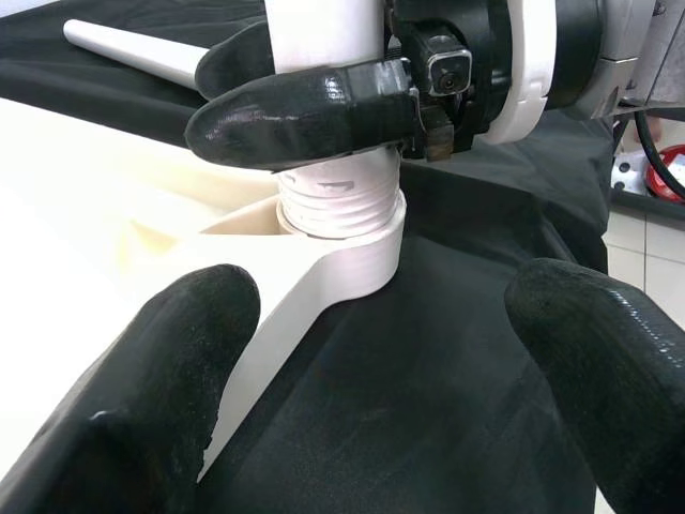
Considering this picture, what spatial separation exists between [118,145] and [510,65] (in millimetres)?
197

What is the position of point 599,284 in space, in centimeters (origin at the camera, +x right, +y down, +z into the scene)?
(4.4, 0.5, 7.5)

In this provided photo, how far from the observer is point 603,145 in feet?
0.876

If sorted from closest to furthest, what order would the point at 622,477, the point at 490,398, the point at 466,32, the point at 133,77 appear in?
1. the point at 622,477
2. the point at 466,32
3. the point at 490,398
4. the point at 133,77

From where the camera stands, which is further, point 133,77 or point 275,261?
point 133,77

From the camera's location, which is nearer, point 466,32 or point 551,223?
point 466,32

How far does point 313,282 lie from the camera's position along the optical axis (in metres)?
0.167

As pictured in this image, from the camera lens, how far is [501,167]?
0.814 feet

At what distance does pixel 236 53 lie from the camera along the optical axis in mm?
167

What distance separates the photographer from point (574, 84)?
0.130 metres

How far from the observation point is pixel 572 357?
0.246 feet

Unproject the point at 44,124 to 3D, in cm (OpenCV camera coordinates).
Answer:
(-17.0, -7.3, 24.4)

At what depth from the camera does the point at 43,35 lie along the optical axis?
1.367 ft

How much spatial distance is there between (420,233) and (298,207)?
0.073 metres

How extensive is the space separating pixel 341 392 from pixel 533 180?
0.162 m

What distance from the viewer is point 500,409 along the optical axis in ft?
0.478

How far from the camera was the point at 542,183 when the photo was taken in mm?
237

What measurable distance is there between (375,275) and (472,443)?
0.075m

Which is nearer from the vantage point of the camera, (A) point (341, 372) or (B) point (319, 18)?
(B) point (319, 18)

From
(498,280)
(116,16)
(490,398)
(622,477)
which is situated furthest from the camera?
(116,16)

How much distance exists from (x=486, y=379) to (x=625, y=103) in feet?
0.336

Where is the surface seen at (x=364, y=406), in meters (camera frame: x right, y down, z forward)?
(0.006, 0.052, 0.149)
